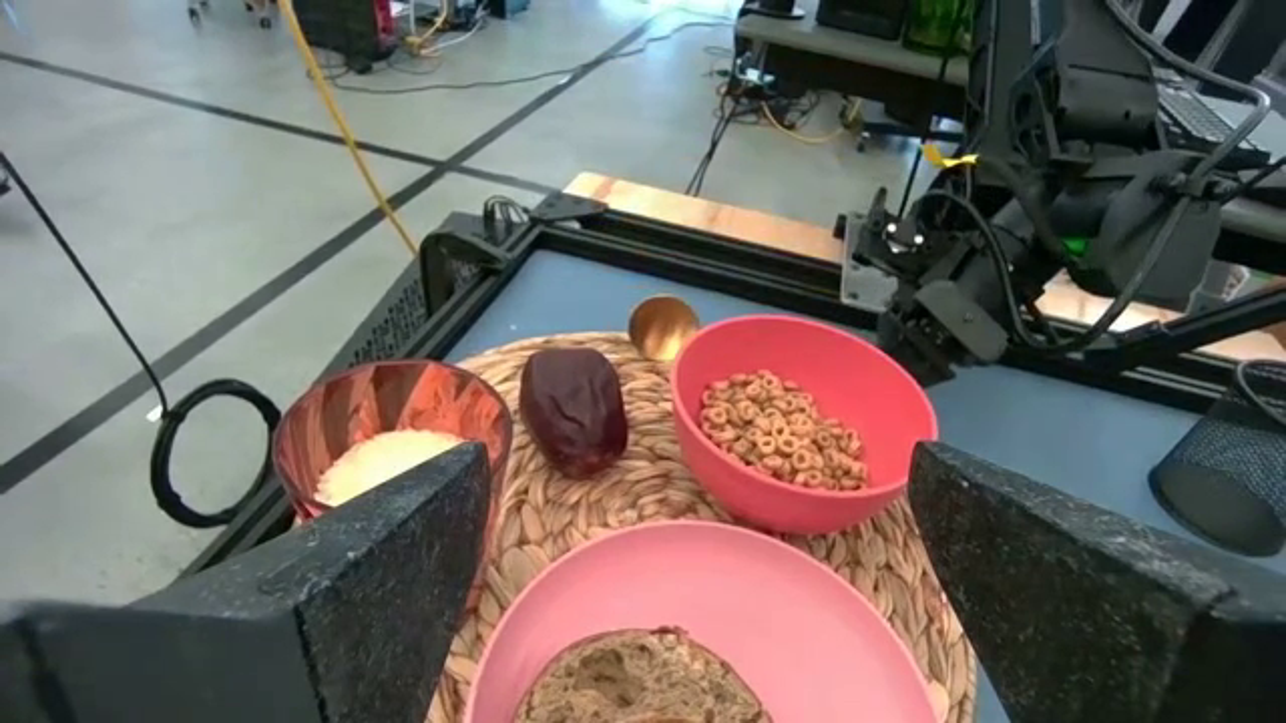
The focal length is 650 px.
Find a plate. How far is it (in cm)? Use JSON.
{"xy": [708, 579], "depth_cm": 33.5}
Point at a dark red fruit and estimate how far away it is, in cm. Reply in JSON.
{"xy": [569, 398], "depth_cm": 37.1}
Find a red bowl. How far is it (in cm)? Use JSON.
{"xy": [865, 390], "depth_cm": 40.7}
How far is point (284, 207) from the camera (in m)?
2.253
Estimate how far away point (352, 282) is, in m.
1.960
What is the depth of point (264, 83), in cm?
308.2
